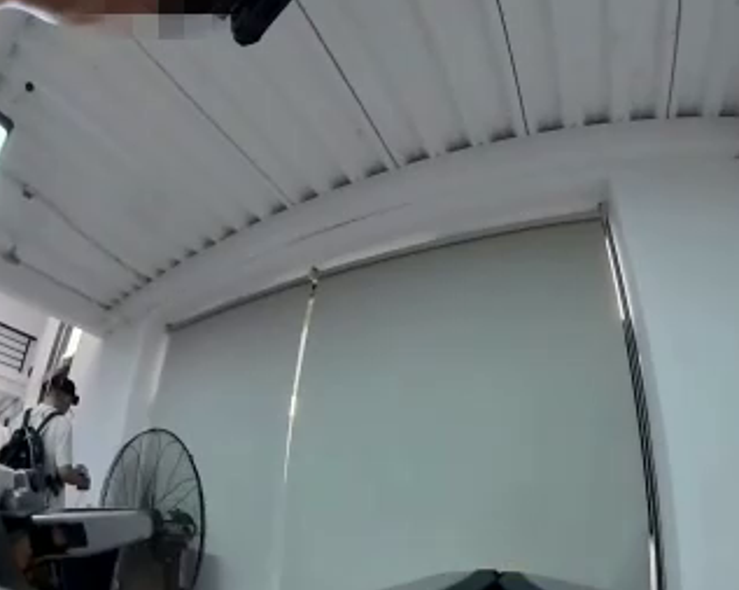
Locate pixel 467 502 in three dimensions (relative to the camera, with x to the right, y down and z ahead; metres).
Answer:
(0.350, 0.822, 1.208)

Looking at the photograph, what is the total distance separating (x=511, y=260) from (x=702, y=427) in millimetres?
1183

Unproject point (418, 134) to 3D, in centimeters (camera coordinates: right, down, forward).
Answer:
(21.0, -83.2, 185.5)

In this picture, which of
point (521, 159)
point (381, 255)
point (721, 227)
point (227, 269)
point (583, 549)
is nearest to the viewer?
point (583, 549)

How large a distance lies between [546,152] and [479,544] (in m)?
1.821

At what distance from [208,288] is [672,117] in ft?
9.900

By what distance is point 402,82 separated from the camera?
1648 mm

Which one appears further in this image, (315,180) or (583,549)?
(315,180)

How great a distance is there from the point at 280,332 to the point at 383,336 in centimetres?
74.6

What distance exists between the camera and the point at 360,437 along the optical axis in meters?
1.618

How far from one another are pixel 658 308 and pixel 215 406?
2.511 m

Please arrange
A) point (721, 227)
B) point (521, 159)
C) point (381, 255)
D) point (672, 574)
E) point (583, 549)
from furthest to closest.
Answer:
point (381, 255) > point (521, 159) > point (721, 227) > point (583, 549) > point (672, 574)

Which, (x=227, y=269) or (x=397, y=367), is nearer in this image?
(x=397, y=367)

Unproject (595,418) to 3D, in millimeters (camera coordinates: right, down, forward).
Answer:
(862, 455, 1111)

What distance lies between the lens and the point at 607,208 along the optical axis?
1516mm

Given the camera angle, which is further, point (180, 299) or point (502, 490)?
point (180, 299)

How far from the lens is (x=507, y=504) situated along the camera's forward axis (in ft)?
3.677

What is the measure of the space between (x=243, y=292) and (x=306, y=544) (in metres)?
1.718

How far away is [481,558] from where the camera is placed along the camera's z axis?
1061mm

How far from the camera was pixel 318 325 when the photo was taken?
2128 mm

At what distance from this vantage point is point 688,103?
1.254 m

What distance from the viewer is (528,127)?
1.673 m

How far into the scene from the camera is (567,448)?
3.642 feet
